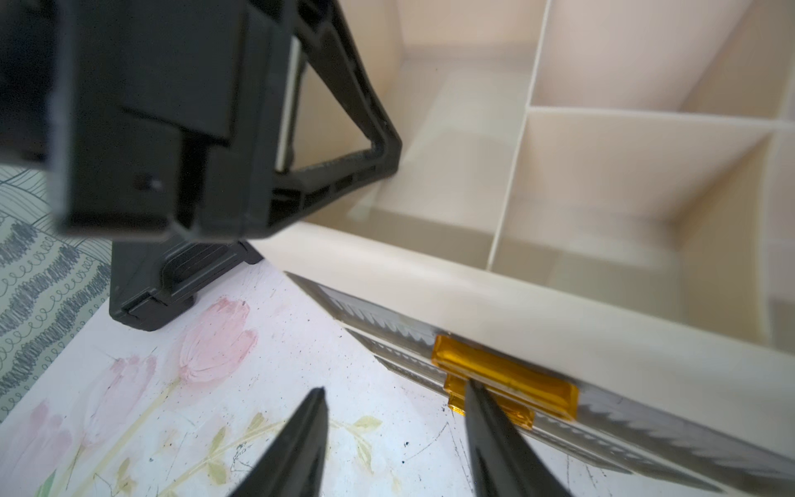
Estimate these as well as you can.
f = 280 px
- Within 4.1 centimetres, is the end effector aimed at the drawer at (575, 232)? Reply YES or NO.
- NO.
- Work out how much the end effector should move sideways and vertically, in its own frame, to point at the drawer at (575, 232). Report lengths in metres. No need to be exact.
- 0.06 metres right / 0.05 metres up.
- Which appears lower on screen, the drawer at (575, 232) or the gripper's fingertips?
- The gripper's fingertips.
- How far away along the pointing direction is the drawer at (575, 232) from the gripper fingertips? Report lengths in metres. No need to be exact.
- 0.03 metres.
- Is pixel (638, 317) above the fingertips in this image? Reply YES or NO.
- YES.
